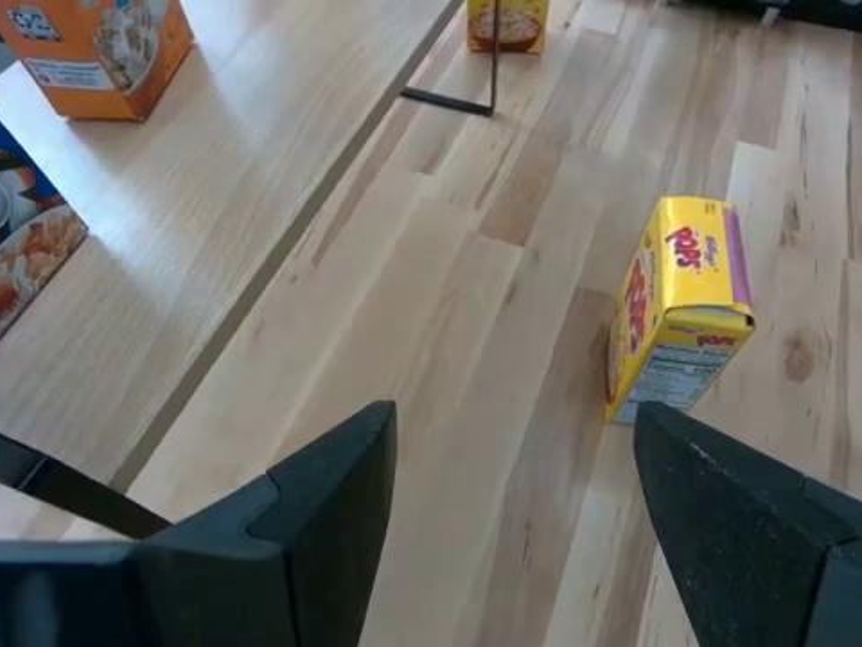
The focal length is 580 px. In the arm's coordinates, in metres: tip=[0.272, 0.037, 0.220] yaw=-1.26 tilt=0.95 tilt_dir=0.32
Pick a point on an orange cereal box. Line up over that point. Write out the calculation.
Orange cereal box: pixel (101, 47)
Spot straight below the gripper: (497, 618)
Error right in the image ≈ -0.169 m
Error up in the image ≈ 0.194 m
Image right, in the arm's axes = (cos(yaw), sin(yaw)) = (cos(-1.26), sin(-1.26)) = (0.306, -0.952)
Image up, in the arm's axes = (-sin(yaw), cos(yaw)) = (0.952, 0.306)
Move = error right · image right + error up · image up = -0.169 · (0.306, -0.952) + 0.194 · (0.952, 0.306) = (0.133, 0.220) m
Goal = tip + move = (0.272, 0.037) + (0.133, 0.220) = (0.405, 0.257) m
Distance to move = √(0.133² + 0.220²) = 0.257 m
Lined up to begin with (within 0.02 m)? 0.257 ≥ 0.02, so no
